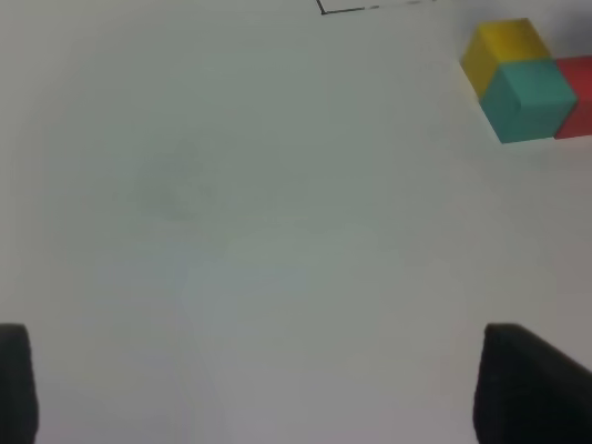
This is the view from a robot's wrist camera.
I need the distance from the fingertips to the yellow cube seen at <501, 41>. In centimeters, please.
Answer:
The yellow cube seen at <501, 41> is 41.0 cm away.
How far should the end effector advance along its axis to be level with the teal-green cube seen at <529, 100> (centimeters)?
Answer:
32.5 cm or so.
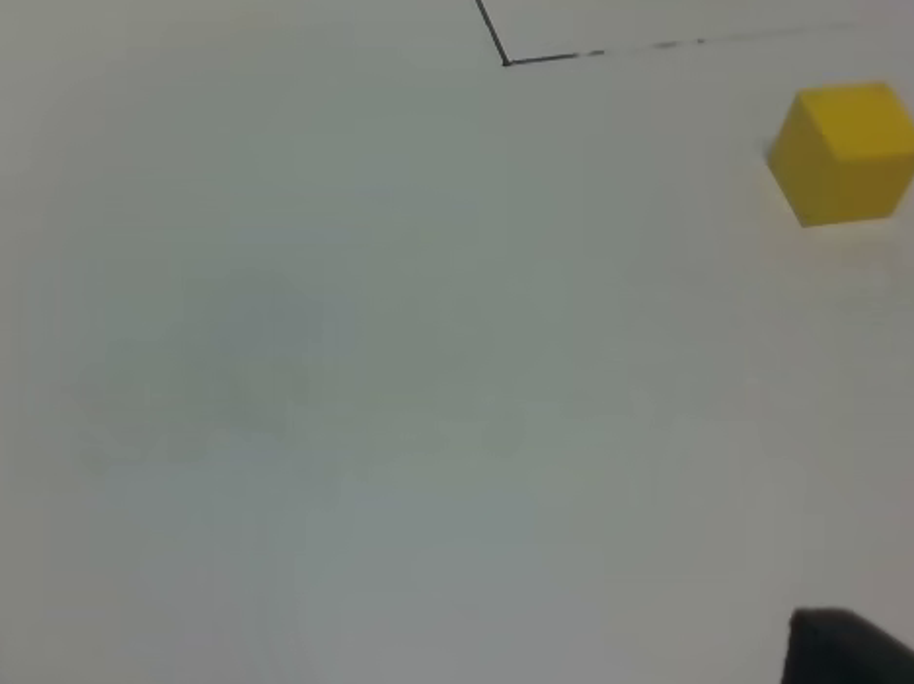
I need the distance from the fingertips to the yellow cube seen at <850, 149>. In centimeters, please.
Answer:
The yellow cube seen at <850, 149> is 39.8 cm away.
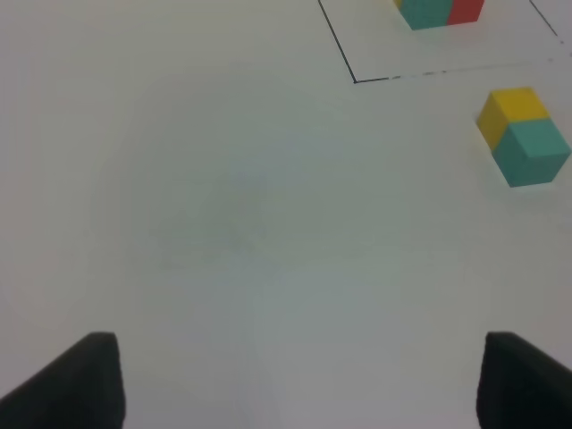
I need the distance from the fingertips to the teal-green cube seen at <531, 154>. In centimeters, please.
Answer:
The teal-green cube seen at <531, 154> is 37.5 cm away.
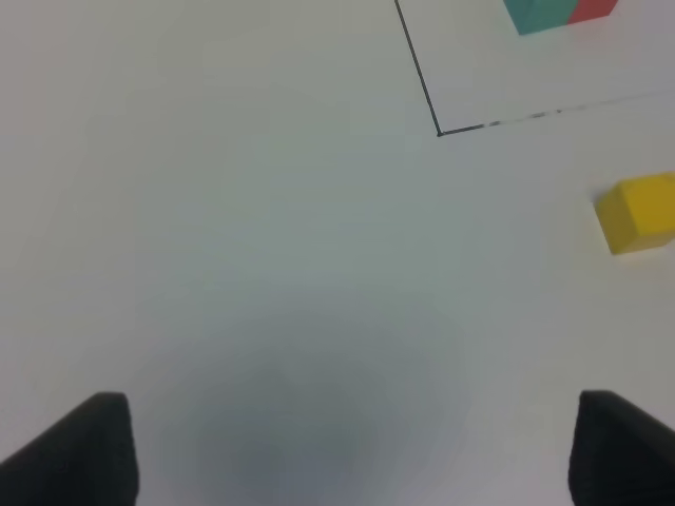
I need the distance from the fingertips to the yellow cube seen at <636, 213>. In centimeters, please.
Answer:
The yellow cube seen at <636, 213> is 35.2 cm away.
